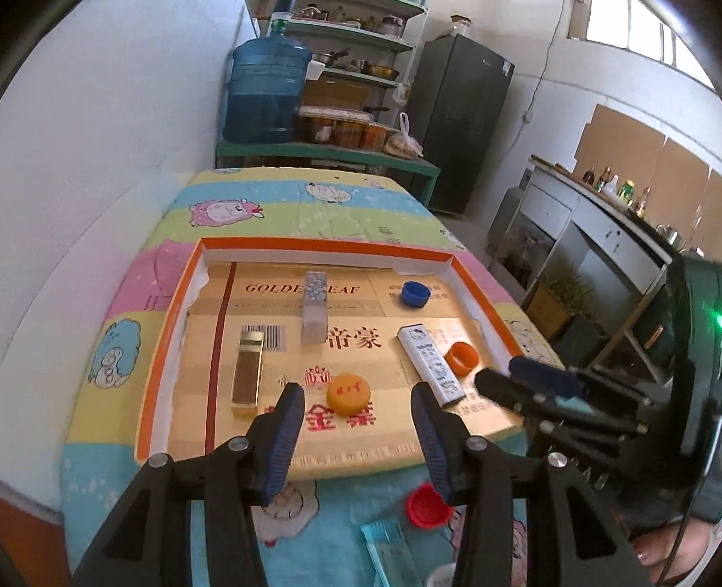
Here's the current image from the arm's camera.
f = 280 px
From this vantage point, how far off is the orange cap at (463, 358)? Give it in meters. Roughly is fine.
0.24 meters or so.

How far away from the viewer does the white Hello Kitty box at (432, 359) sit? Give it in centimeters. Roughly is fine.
Approximately 22 centimeters.

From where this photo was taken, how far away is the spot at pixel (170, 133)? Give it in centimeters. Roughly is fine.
It's roughly 34 centimeters from the lens.

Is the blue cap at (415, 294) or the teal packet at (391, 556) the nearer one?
That would be the teal packet.

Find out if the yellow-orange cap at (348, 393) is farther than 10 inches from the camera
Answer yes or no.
no

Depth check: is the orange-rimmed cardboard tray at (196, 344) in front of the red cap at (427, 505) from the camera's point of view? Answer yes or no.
no

